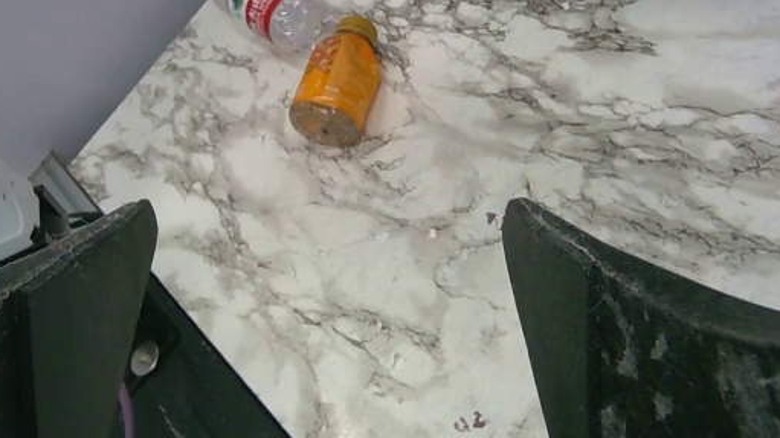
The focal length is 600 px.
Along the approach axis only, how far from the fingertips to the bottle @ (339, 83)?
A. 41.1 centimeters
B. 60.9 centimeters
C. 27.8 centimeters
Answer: C
